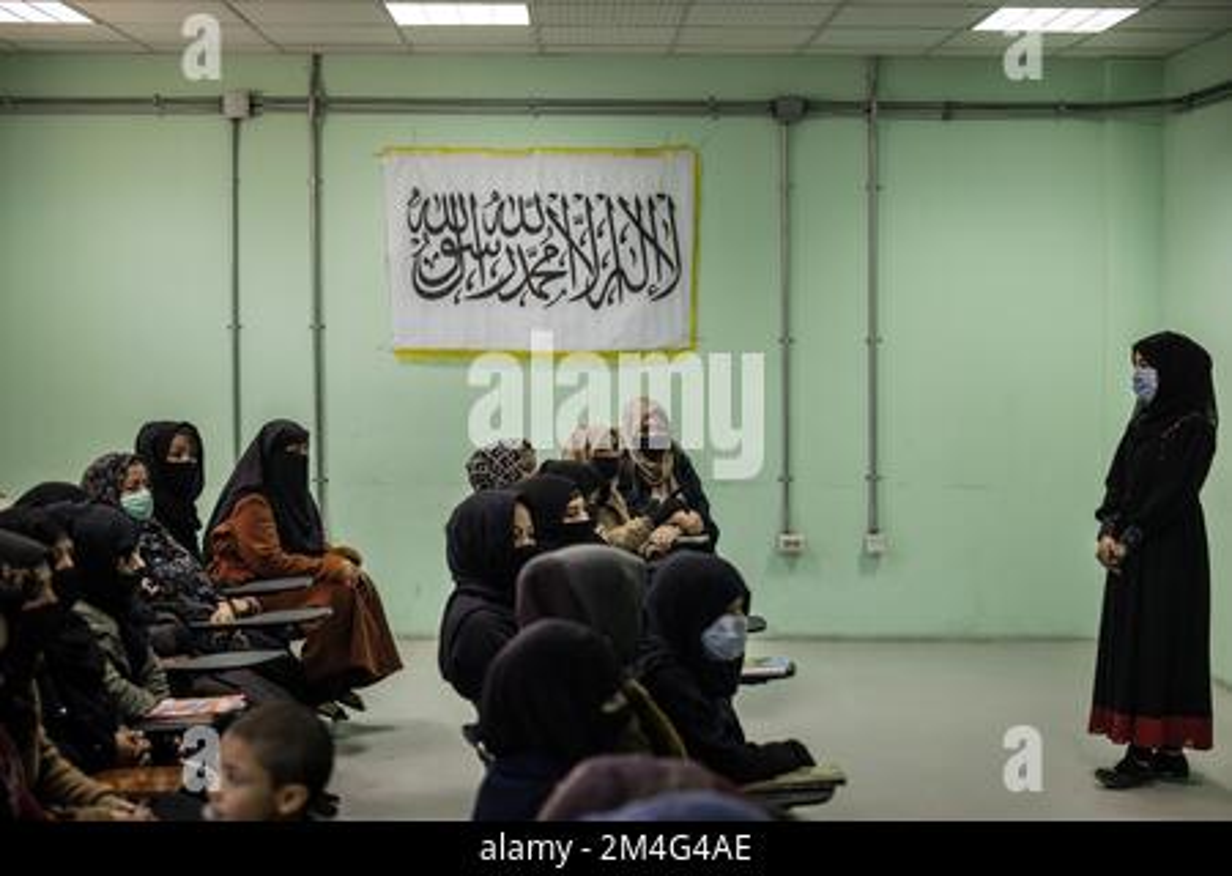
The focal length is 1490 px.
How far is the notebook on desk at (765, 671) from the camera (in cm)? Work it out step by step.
Endpoints: (740, 672), (796, 668)
Physical span ~ 17.0 cm
Span in pixels = sqrt((796 - 740)**2 + (672 - 668)**2) = 56 px
Distance = focal length * physical span / span in pixels = 1490 * 17.0 / 56 = 452.3 cm
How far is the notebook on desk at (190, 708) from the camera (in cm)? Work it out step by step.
Endpoints: (149, 711), (247, 706)
Physical span ~ 24.5 cm
Span in pixels = sqrt((247 - 149)**2 + (711 - 706)**2) = 98 px
Distance = focal length * physical span / span in pixels = 1490 * 24.5 / 98 = 372.5 cm
